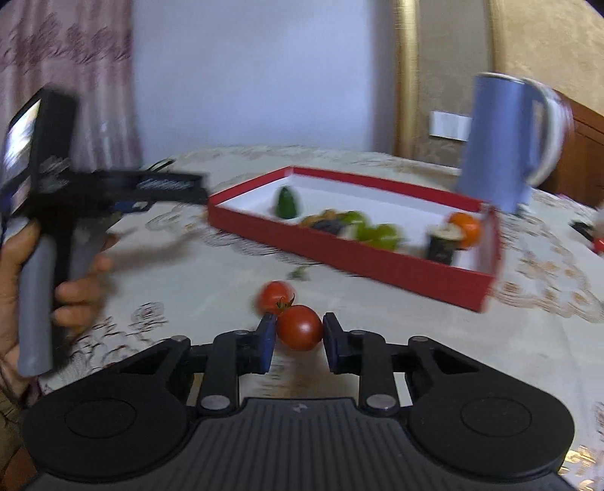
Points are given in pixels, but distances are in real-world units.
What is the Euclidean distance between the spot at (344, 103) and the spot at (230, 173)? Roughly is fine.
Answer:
63 centimetres
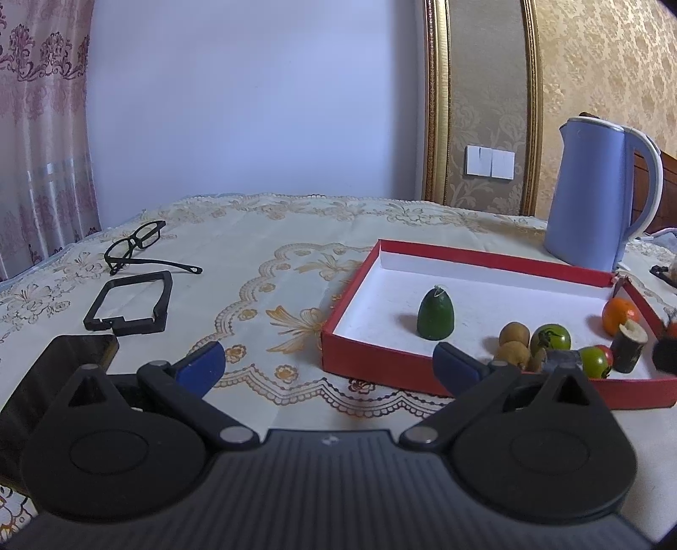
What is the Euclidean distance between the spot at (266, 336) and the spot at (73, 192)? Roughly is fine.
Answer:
119 centimetres
